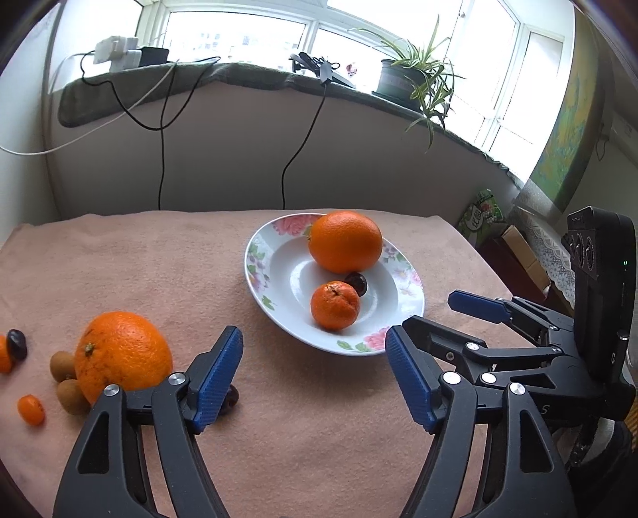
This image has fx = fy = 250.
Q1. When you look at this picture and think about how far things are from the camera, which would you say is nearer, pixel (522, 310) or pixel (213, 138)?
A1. pixel (522, 310)

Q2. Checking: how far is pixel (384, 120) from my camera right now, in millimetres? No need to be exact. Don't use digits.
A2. four hundred twenty-five millimetres

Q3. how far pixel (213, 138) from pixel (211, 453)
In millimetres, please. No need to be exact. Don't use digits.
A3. four hundred ten millimetres

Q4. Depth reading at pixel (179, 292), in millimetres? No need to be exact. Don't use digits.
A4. one hundred ninety-three millimetres

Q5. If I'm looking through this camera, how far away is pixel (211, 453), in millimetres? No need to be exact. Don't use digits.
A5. one hundred ten millimetres

